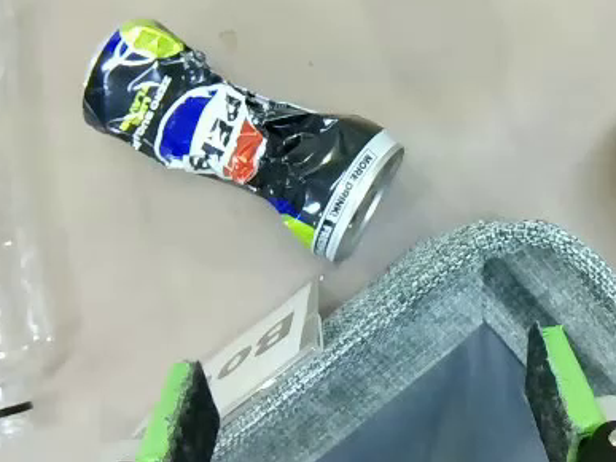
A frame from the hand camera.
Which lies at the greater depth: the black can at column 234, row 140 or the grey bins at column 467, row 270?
black can
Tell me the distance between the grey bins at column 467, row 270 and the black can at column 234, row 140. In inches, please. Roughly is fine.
4
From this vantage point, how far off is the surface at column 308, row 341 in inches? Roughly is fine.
7
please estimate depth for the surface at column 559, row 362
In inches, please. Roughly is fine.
5
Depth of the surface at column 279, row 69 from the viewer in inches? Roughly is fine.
10
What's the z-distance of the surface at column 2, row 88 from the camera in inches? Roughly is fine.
11
